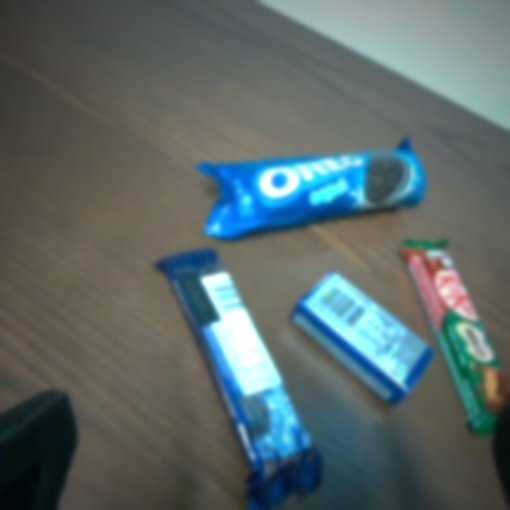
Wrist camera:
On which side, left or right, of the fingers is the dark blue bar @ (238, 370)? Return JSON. {"result": "left"}
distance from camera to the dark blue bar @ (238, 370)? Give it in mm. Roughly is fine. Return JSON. {"result_mm": 224}
